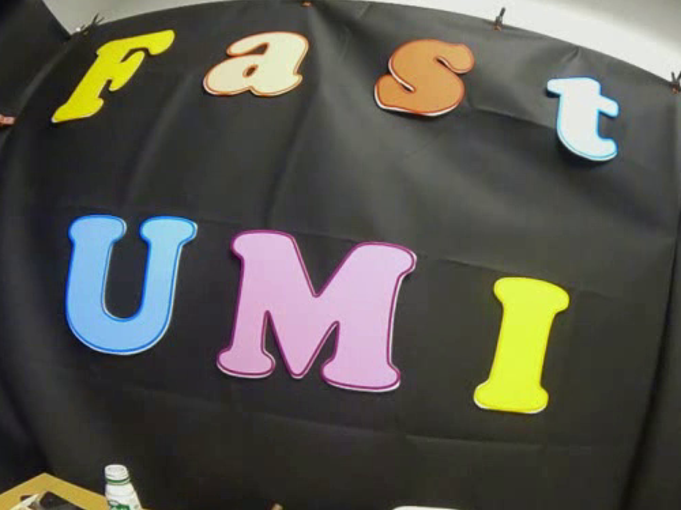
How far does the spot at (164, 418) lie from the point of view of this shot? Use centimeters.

The depth is 82.7 cm.

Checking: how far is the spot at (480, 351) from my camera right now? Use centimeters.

The spot at (480, 351) sits about 82.2 cm away.

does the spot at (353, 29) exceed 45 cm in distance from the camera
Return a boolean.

true

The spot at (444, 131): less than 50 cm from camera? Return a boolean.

false

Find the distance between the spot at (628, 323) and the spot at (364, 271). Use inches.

Close to 23.7 in.

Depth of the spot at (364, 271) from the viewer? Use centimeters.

I'd say 87.2 cm.

